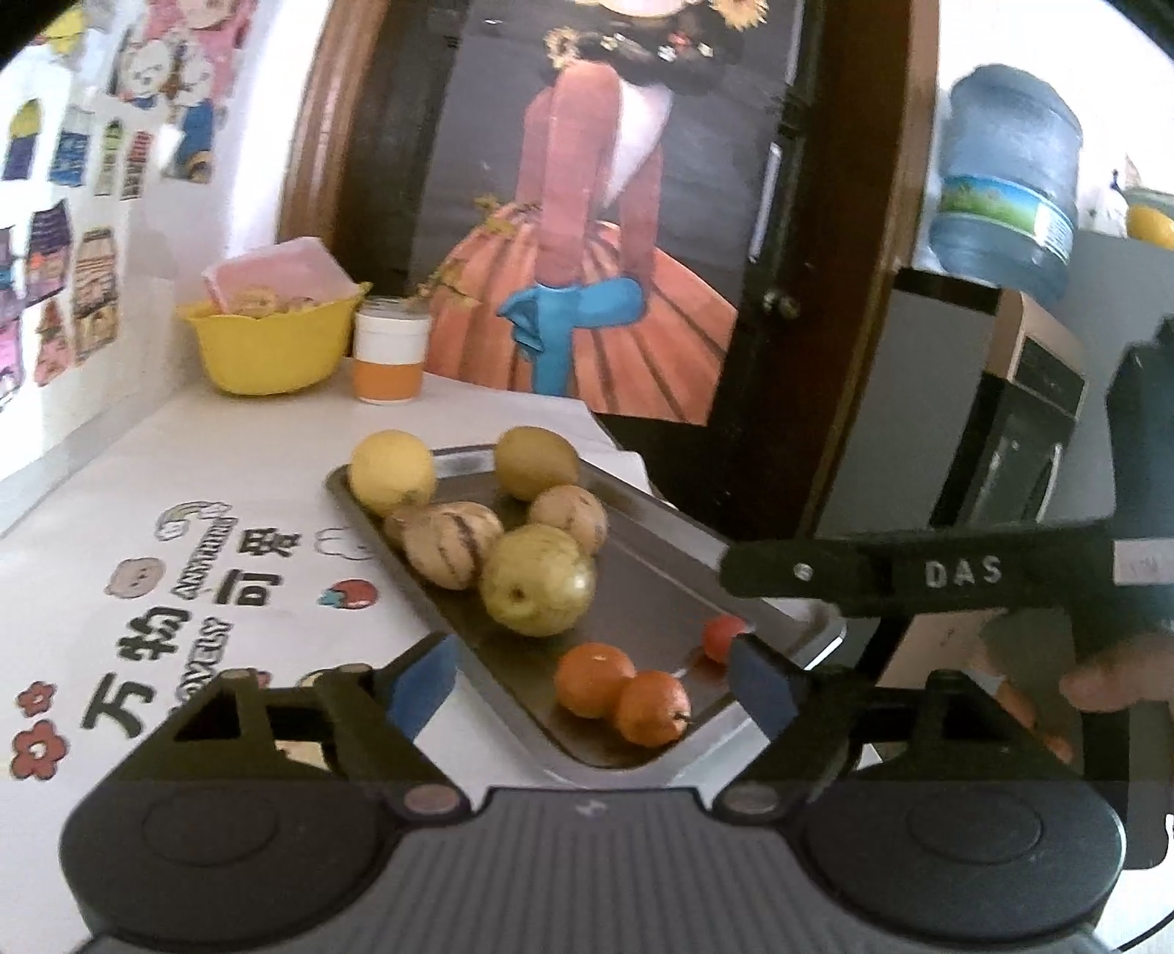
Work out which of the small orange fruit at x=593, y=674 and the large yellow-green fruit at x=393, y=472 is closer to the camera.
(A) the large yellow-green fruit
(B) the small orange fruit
(B) the small orange fruit
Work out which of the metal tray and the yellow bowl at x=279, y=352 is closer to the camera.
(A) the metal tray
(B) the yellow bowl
(A) the metal tray
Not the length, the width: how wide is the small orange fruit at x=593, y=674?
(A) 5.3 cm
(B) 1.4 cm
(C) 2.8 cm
(C) 2.8 cm
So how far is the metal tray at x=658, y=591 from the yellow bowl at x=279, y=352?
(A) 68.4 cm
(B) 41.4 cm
(B) 41.4 cm
